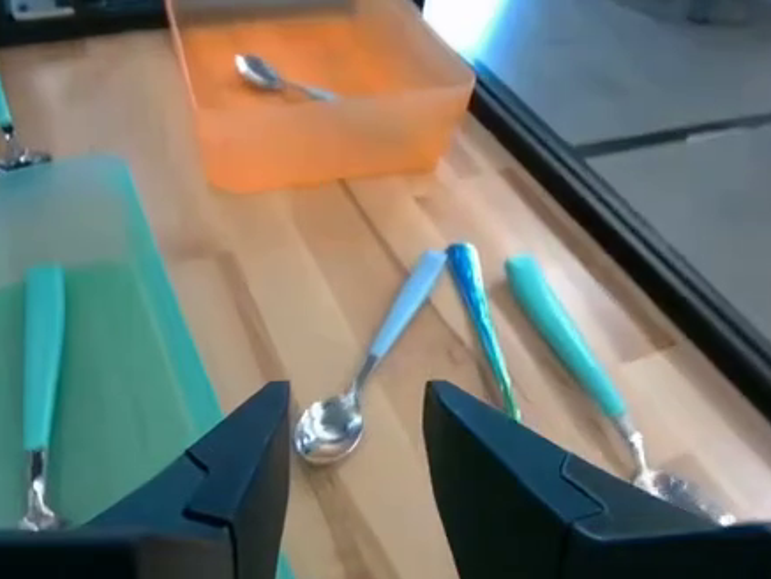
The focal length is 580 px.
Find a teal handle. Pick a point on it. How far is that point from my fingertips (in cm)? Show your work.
Where the fingertips would meet: at (373, 414), depth ≈ 10.9 cm
Teal handle: at (533, 292), depth ≈ 33.3 cm
Forward = object depth - fingertip depth = 33.3 - 10.9 = 22.4 cm
Right of the fingertips ≈ 11.5 cm
Down from the fingertips ≈ -3.2 cm
Straight-line distance = sqrt(forward^2 + right^2 + down^2) = sqrt(22.4^2 + 11.5^2 + (-3.2)^2) = 25.4 cm
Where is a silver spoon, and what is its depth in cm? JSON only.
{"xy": [329, 426], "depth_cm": 27.2}
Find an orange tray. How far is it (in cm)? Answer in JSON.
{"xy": [357, 46], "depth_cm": 52.1}
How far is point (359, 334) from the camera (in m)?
0.320
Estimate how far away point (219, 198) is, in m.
0.384
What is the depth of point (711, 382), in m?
0.313
